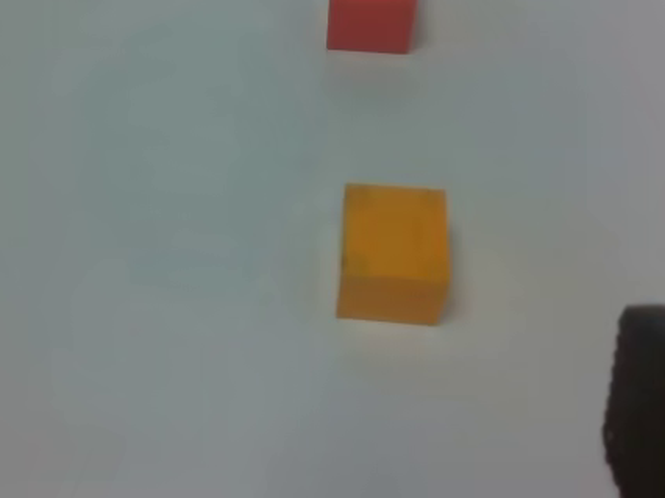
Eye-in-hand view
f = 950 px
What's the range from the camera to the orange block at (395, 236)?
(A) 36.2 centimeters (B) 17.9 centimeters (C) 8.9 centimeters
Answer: A
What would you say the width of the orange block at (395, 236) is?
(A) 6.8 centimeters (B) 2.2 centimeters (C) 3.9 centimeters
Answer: C
